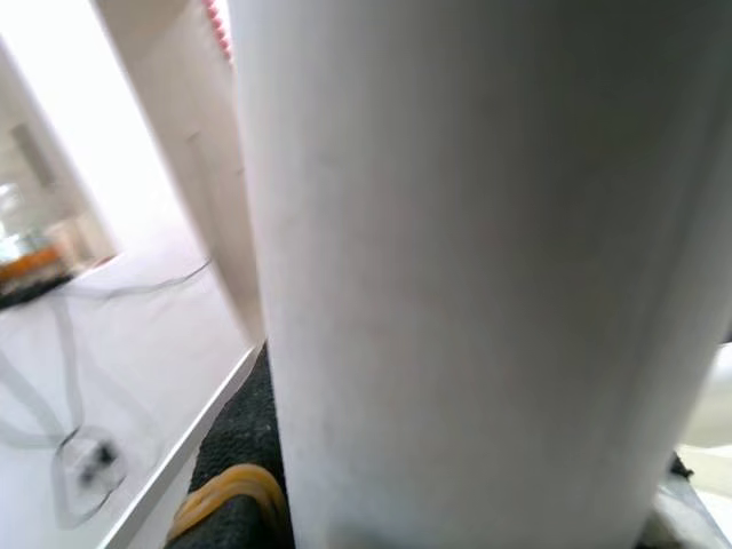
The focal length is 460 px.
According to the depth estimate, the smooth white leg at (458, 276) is 5 cm from the camera.
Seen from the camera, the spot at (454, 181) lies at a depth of 4 cm.
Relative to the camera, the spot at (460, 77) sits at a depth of 4 cm.
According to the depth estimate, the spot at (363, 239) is 5 cm from the camera.
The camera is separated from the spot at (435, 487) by 6 cm.
